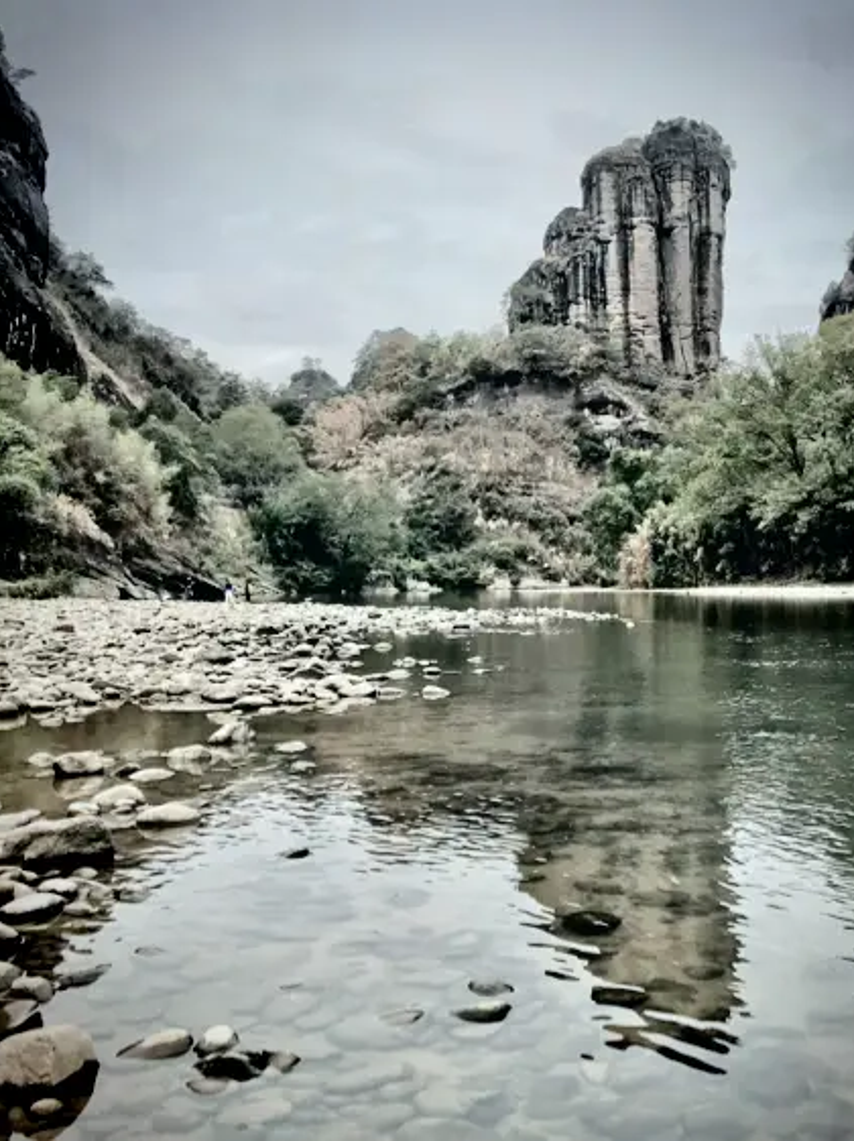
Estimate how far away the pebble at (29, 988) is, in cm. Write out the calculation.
Endpoints: (12, 983), (54, 993)
Actual size ~ 15.8 cm
Size in the image = sqrt((54 - 12)**2 + (993 - 983)**2) = 43 px
Focal length ~ 910 px
Depth = focal length * actual size / size in the image = 910 * 15.8 / 43 = 334.4 cm
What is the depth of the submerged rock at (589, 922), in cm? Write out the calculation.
Endpoints: (558, 923), (620, 923)
Actual size ~ 28.3 cm
Size in the image = 620 - 558 = 62 px
Depth = focal length * actual size / size in the image = 910 * 28.3 / 62 = 415.4 cm
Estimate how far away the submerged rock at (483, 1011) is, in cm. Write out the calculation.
Endpoints: (454, 1014), (511, 1009)
Actual size ~ 20.7 cm
Size in the image = sqrt((511 - 454)**2 + (1014 - 1009)**2) = 57 px
Depth = focal length * actual size / size in the image = 910 * 20.7 / 57 = 330.5 cm
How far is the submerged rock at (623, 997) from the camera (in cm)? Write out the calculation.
Endpoints: (590, 993), (648, 999)
Actual size ~ 21.8 cm
Size in the image = sqrt((648 - 590)**2 + (999 - 993)**2) = 58 px
Depth = focal length * actual size / size in the image = 910 * 21.8 / 58 = 342.0 cm
